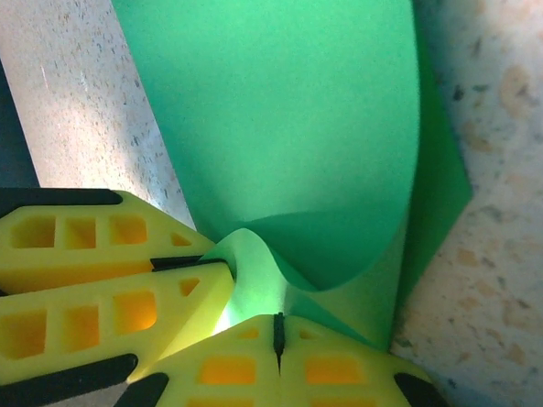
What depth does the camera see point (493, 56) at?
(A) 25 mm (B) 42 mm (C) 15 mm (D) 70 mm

(B) 42 mm

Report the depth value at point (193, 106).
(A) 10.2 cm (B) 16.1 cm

(A) 10.2 cm

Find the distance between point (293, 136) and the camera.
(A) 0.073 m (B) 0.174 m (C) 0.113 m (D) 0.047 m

(A) 0.073 m

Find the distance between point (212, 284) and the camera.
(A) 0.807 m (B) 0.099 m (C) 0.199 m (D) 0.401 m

(B) 0.099 m

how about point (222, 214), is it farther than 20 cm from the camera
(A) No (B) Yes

(A) No

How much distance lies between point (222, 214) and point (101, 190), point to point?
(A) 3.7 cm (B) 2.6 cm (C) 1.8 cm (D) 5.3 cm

(A) 3.7 cm

